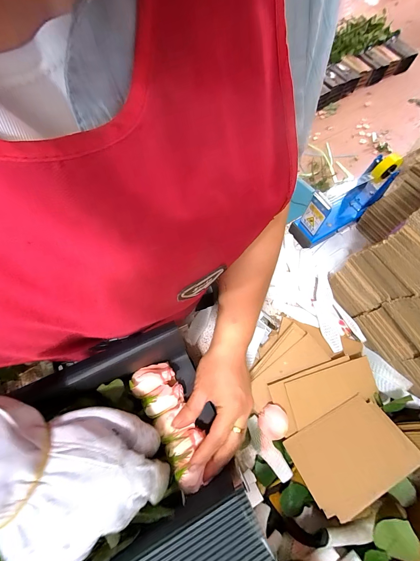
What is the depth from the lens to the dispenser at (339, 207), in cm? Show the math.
Opposite edges: (288, 229), (401, 164)
Actual size parallel to the image plane ≈ 25.6 cm
Apparent size = √((401 − 288)² + (229 − 164)²) = 130 px
Focal length ≈ 250 px
Depth = focal length × actual size ÷ apparent size = 250 × 25.6 ÷ 130 = 49.2 cm
